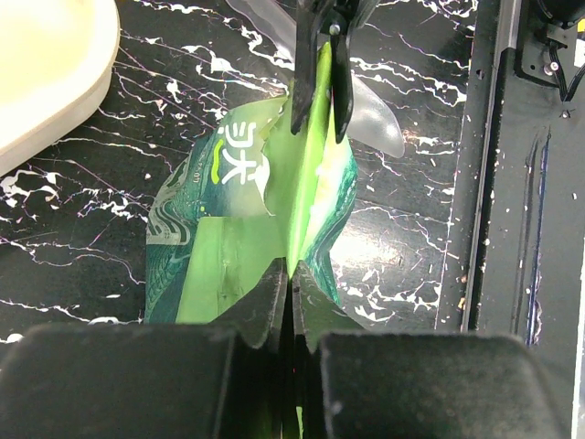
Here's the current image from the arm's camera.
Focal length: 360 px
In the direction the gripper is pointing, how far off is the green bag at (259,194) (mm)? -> 32 millimeters
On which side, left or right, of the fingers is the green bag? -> Left
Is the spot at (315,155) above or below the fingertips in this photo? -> Above
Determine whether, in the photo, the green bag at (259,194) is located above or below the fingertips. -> Above
